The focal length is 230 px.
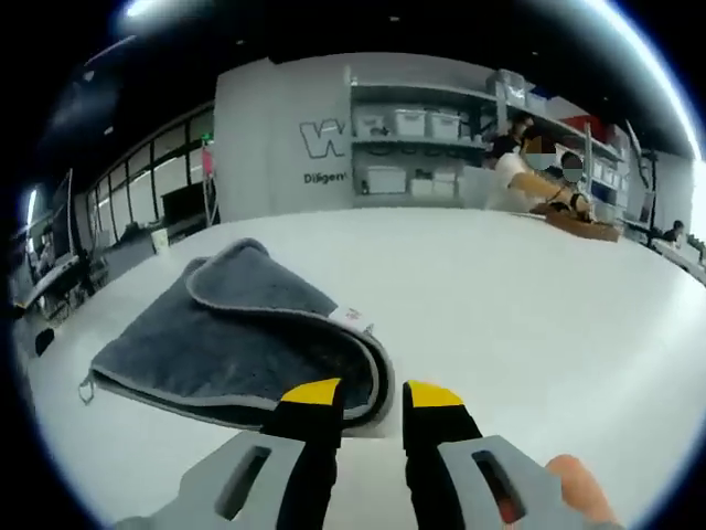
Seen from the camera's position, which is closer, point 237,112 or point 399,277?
point 399,277

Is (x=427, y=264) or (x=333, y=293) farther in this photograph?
(x=427, y=264)

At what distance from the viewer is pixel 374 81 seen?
2.033 meters

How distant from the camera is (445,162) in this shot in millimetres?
2446

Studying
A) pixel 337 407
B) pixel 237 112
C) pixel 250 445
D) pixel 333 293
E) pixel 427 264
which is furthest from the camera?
pixel 237 112

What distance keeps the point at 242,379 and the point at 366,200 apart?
213.1 centimetres

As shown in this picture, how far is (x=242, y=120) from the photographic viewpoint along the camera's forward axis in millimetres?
2020

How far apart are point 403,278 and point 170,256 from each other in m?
0.736

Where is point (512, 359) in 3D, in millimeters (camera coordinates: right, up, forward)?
(134, -77, 174)

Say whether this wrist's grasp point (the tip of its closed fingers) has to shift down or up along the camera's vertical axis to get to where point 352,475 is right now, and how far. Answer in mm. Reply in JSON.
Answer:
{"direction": "down", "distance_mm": 62}

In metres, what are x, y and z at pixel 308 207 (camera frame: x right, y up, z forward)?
(-0.692, 0.817, 2.644)

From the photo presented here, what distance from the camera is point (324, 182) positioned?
2.542 metres

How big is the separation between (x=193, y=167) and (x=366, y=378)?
4.097m

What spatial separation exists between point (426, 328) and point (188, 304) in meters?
0.307

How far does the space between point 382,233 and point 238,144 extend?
2612 mm

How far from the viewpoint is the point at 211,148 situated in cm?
205.9

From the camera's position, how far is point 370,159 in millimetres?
2424

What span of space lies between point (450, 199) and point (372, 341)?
2375 millimetres

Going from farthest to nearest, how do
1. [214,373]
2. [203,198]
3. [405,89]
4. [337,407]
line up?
[203,198] > [405,89] > [214,373] > [337,407]

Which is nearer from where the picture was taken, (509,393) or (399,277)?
(509,393)

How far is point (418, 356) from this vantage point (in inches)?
7.72

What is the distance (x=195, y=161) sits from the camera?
2.599m

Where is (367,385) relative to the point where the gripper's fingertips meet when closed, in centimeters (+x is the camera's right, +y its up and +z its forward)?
(-1.0, -1.7, 1.4)

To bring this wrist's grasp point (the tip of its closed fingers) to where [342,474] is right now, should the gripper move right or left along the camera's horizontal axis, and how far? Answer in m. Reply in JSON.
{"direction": "left", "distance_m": 0.025}

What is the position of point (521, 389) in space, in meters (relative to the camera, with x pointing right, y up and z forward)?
(0.125, -0.091, 0.141)

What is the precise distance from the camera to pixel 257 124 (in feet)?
6.857

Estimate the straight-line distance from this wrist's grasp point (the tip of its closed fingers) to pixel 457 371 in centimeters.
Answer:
8.3
